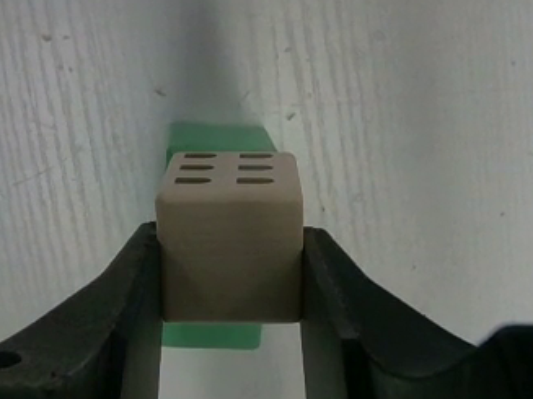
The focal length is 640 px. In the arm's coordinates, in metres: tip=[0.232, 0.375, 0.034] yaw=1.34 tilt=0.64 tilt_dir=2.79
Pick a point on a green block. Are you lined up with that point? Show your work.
Green block: pixel (189, 137)
Going straight down, the gripper lands at: (238, 220)
Gap right in the picture: about -0.010 m
Gap up in the picture: about 0.009 m
Picture right, in the arm's axes = (cos(yaw), sin(yaw)) = (cos(1.34), sin(1.34)) = (0.229, 0.973)
Picture up, in the arm's axes = (-sin(yaw), cos(yaw)) = (-0.973, 0.229)
Move = gap right * picture right + gap up * picture up = -0.010 * (0.229, 0.973) + 0.009 * (-0.973, 0.229) = (-0.011, -0.008) m
Goal = tip + move = (0.232, 0.375) + (-0.011, -0.008) = (0.221, 0.367) m
Length of the move = sqrt((-0.011)^2 + (-0.008)^2) = 0.014 m
Lined up (within 0.02 m)? 0.014 < 0.02, so yes
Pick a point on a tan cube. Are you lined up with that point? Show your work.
Tan cube: pixel (229, 207)
Going straight down, the gripper lands at: (238, 220)
Gap right in the picture: about -0.003 m
Gap up in the picture: about 0.010 m
Picture right, in the arm's axes = (cos(yaw), sin(yaw)) = (cos(1.34), sin(1.34)) = (0.229, 0.973)
Picture up, in the arm's axes = (-sin(yaw), cos(yaw)) = (-0.973, 0.229)
Move = gap right * picture right + gap up * picture up = -0.003 * (0.229, 0.973) + 0.010 * (-0.973, 0.229) = (-0.010, -0.001) m
Goal = tip + move = (0.232, 0.375) + (-0.010, -0.001) = (0.222, 0.374) m
Length of the move = sqrt((-0.010)^2 + (-0.001)^2) = 0.010 m
Lined up (within 0.02 m)? 0.010 < 0.02, so yes
